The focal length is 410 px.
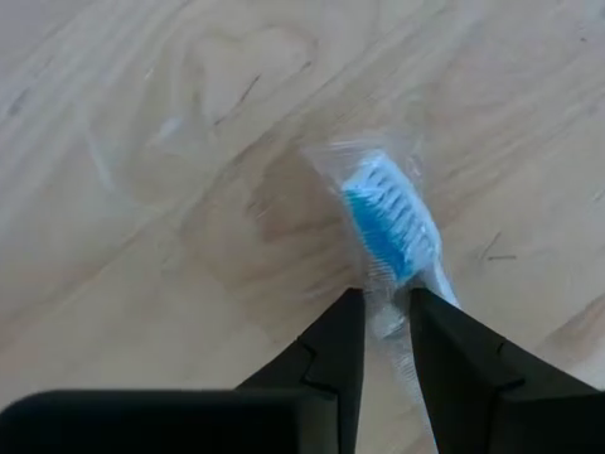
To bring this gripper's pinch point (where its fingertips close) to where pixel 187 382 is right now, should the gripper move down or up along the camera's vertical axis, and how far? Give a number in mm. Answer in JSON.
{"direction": "down", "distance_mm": 20}

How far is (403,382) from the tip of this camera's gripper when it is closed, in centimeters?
2.3

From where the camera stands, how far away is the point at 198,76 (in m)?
0.095

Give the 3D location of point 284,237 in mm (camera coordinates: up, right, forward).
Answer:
(-3, -4, 102)

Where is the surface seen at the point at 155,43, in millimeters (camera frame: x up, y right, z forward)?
(41, -32, 94)

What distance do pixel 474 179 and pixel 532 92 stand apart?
2.5 centimetres

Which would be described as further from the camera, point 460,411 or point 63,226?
point 63,226

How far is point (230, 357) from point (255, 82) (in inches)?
2.69

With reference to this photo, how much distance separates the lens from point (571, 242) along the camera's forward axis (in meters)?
0.101

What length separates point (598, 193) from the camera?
99 millimetres

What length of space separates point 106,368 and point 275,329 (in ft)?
0.144

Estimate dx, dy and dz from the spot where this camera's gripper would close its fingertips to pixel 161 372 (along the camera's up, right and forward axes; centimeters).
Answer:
(-1.7, -5.8, 0.1)

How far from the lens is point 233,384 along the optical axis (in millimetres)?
109

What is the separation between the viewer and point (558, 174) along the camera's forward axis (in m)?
0.098

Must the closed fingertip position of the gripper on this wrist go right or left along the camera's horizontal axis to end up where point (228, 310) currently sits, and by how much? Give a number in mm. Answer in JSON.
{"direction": "left", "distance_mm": 40}

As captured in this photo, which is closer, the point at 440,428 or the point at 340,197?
the point at 440,428

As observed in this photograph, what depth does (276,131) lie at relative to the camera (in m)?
0.097

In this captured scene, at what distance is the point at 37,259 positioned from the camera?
10.3 centimetres

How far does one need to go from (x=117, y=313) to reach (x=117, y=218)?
24 mm

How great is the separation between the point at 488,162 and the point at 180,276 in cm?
8.1

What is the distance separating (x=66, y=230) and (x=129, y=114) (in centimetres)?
3.1

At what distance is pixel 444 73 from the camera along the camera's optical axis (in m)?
0.094

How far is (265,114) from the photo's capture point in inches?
3.80

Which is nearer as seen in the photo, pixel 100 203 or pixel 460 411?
pixel 460 411

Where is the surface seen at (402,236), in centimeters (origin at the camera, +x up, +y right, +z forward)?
(-0.2, 2.3, 9.3)
